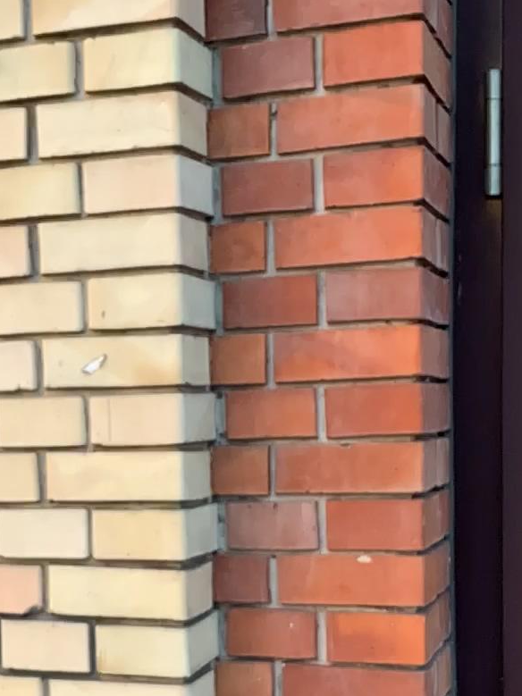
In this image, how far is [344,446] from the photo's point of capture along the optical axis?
5.80ft

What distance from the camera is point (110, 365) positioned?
5.59ft

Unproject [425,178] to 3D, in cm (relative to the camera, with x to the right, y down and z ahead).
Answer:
(20, -20, 180)

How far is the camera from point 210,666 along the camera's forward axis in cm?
180

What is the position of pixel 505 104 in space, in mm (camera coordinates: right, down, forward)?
(310, -308, 1923)

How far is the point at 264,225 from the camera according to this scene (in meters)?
1.80

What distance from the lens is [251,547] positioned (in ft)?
5.89

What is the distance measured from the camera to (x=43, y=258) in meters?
1.73

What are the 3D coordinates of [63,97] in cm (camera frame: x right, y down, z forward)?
(-24, -30, 173)

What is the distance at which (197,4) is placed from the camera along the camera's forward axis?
71.8 inches

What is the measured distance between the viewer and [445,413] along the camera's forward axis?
5.81 ft

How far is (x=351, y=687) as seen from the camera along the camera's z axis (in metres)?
1.76
